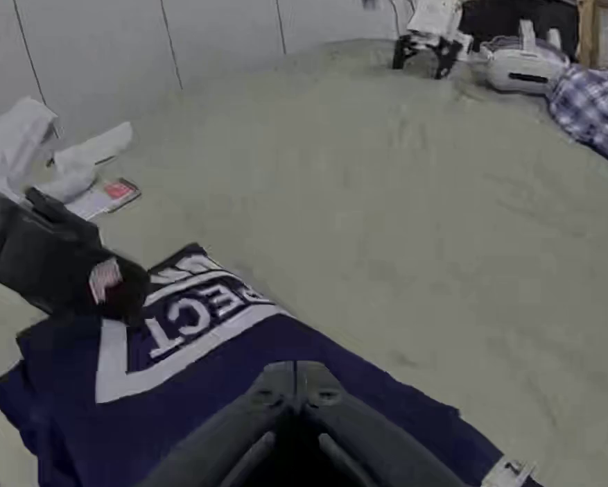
Prompt: How distant is the spot at (527, 87) from the spot at (176, 85) in cm? Digits only.
Response: 104.4

Prompt: Tell me the distance between the camera and the spot at (272, 441). (in cm) Digits only.
Response: 8.1

Prompt: Is the spot at (176, 85) nearer the camera than the spot at (337, 6), or is it the reverse?
Response: spot at (176, 85)

Prompt: Measure how far the spot at (291, 168) and the spot at (566, 327) are from each other. (in cm) Digits only.
Response: 35.9

